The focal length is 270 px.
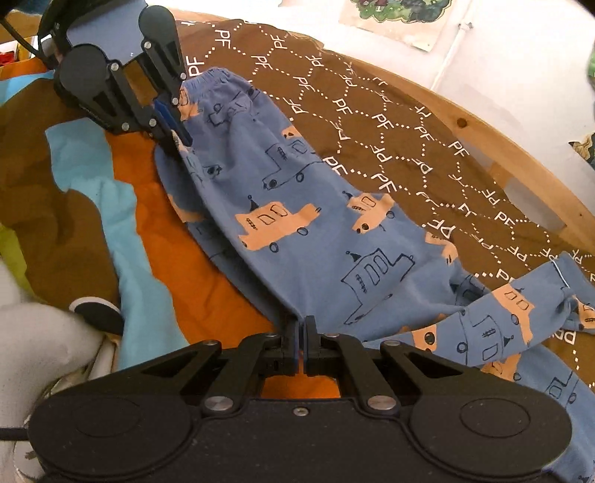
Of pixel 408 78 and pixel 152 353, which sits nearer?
pixel 152 353

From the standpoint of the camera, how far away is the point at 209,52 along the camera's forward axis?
288 mm

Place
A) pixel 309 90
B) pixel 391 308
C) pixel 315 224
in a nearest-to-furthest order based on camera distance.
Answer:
pixel 391 308 → pixel 315 224 → pixel 309 90

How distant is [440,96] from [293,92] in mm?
298

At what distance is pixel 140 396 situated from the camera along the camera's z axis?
0.050 metres

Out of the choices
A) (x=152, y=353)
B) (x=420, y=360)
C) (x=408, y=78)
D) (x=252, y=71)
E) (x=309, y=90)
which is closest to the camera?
(x=420, y=360)

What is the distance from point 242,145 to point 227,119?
1.80 inches

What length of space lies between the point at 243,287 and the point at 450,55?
0.621 metres

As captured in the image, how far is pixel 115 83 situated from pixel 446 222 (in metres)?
0.368

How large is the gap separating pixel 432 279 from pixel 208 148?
24.5 cm

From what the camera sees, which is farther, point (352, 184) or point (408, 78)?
point (408, 78)

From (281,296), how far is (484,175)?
43.9 centimetres

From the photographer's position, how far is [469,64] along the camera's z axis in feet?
1.307

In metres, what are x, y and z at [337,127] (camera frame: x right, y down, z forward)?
(0.052, -0.181, 0.361)

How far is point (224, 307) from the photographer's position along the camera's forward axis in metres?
0.177

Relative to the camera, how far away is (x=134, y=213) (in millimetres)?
194

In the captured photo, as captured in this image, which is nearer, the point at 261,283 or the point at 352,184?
the point at 261,283

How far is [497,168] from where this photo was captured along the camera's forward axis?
0.396 m

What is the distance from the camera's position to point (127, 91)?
0.154 metres

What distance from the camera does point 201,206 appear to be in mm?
223

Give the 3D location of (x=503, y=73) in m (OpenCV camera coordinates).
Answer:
(0.415, -0.374, 0.359)

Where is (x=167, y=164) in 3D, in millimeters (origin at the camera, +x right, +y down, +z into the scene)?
(-125, -87, 232)

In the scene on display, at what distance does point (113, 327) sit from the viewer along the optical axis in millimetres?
101
